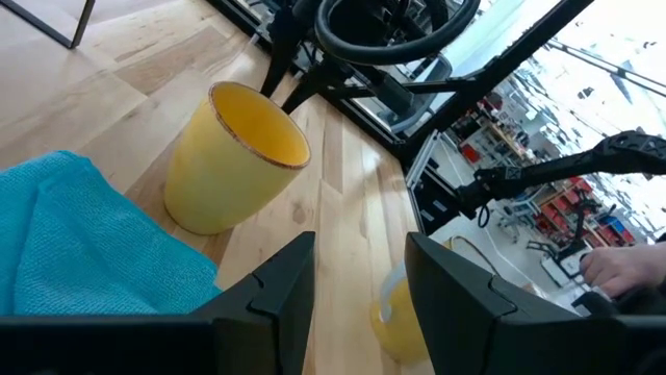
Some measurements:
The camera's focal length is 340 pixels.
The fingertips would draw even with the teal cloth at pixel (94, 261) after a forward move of 0.078 metres.
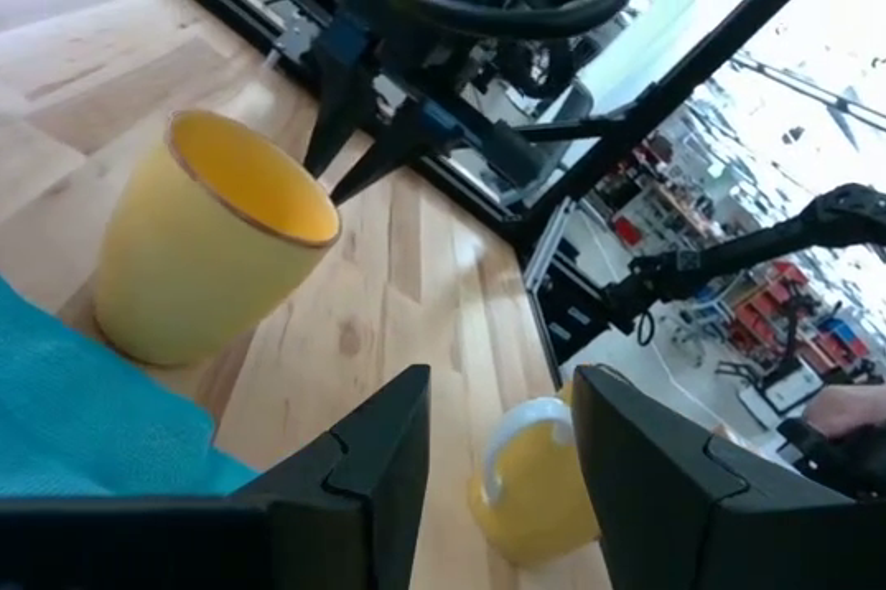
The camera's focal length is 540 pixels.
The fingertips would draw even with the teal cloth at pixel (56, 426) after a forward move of 0.079 metres.
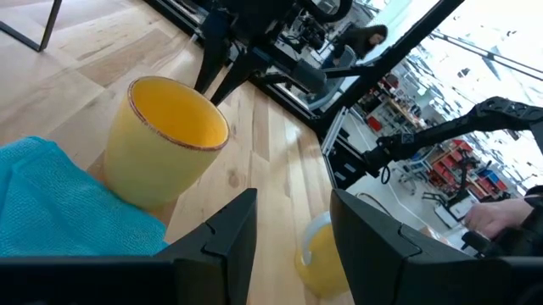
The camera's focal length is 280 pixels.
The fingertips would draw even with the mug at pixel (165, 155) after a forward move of 0.112 metres.
